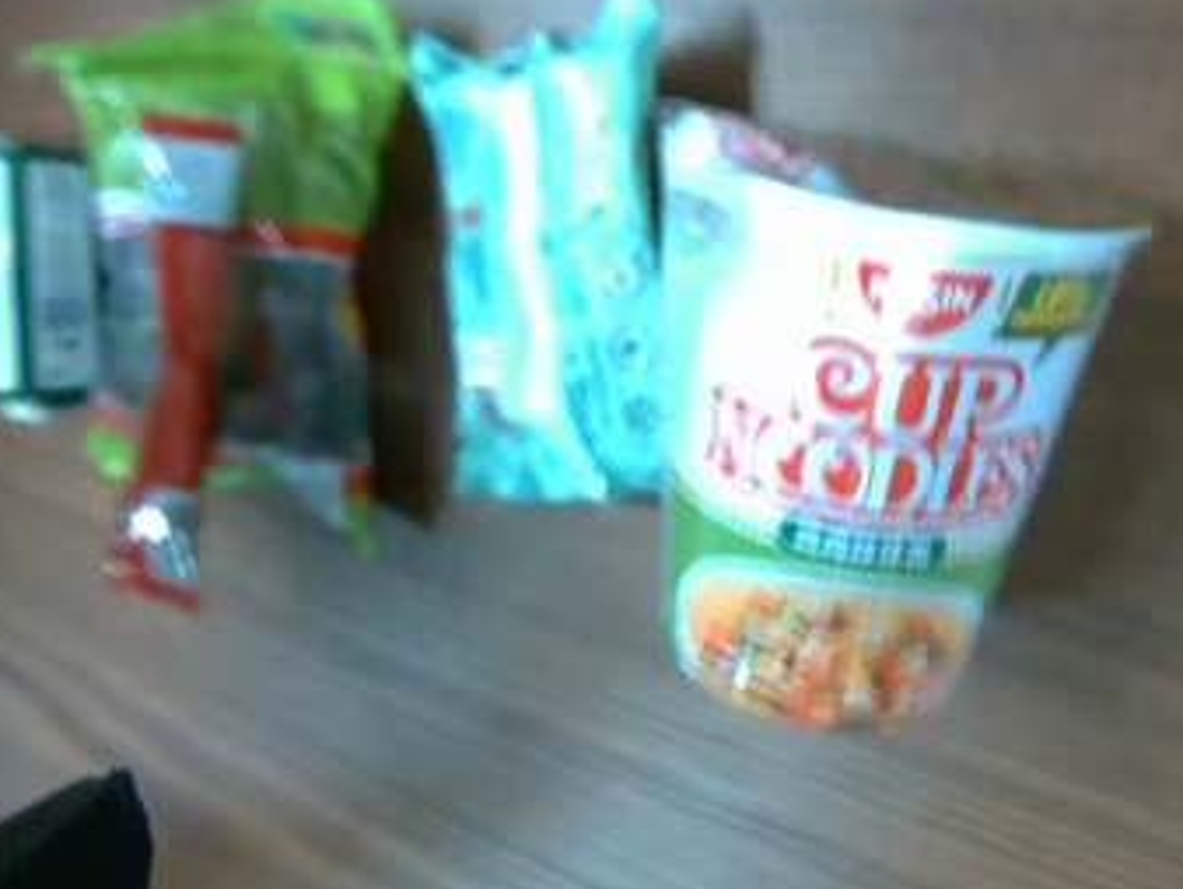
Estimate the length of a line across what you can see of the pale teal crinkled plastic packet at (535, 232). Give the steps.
Actual size ≈ 12.5 cm
Endpoints: (533, 37), (539, 499)
Size in the image = sqrt((539 - 533)^2 + (499 - 37)^2) = 462 px
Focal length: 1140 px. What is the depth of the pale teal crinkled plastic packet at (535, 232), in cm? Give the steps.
Distance from the camera = focal length * actual size / size in the image = 1140 * 12.5 / 462 = 30.8 cm
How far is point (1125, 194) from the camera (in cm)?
24.9
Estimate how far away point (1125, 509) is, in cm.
25.7
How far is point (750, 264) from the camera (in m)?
0.196
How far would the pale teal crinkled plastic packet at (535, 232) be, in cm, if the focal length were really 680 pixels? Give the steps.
Distance from the camera = focal length * actual size / size in the image = 680 * 12.5 / 462 = 18.4 cm
